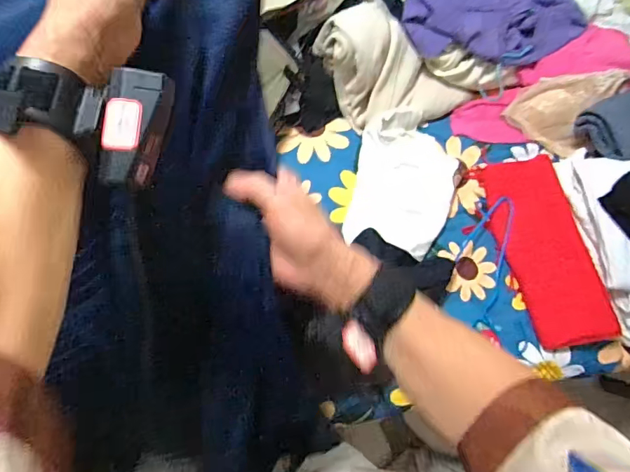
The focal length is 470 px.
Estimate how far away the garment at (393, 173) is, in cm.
89.4
